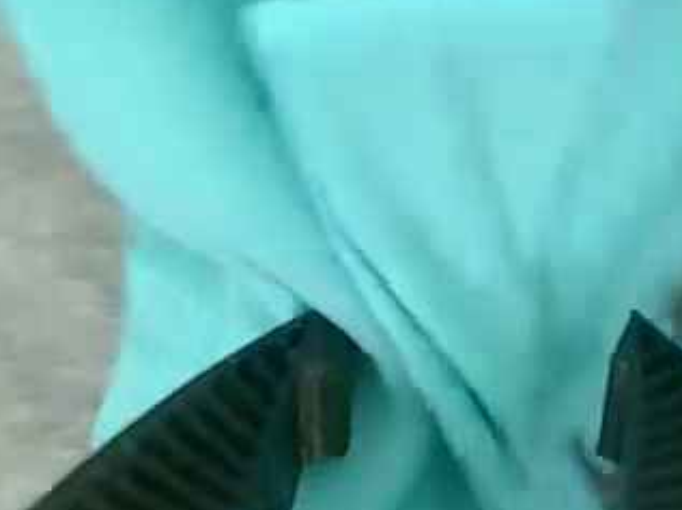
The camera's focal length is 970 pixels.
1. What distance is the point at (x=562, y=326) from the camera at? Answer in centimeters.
13.6
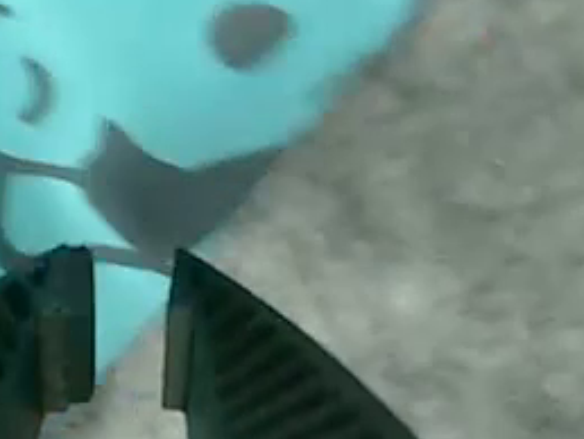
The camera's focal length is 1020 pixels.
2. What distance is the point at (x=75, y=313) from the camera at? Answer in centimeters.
11.9
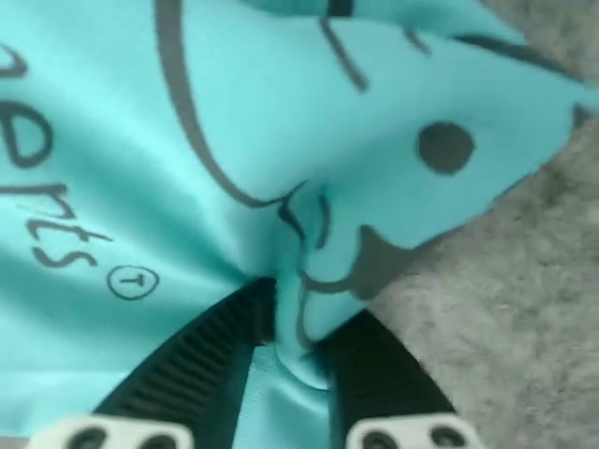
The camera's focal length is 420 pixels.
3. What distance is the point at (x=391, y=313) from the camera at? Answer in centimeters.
12.6
